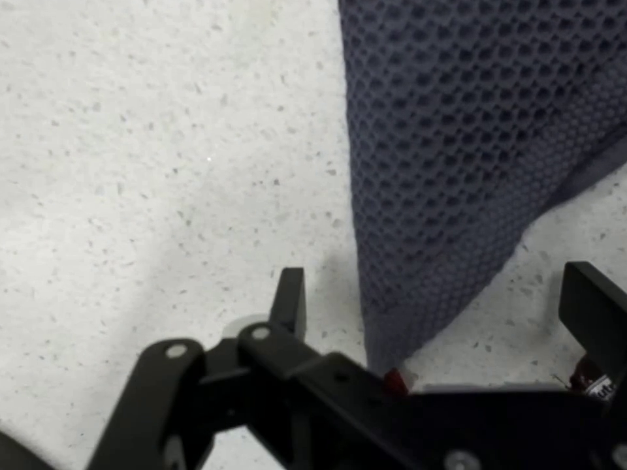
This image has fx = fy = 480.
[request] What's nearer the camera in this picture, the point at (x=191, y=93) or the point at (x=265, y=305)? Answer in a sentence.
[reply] The point at (x=191, y=93) is closer to the camera.
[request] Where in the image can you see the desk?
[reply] (x=183, y=150)
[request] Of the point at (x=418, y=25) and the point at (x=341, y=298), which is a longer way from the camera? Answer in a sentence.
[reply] That would be the point at (x=341, y=298).
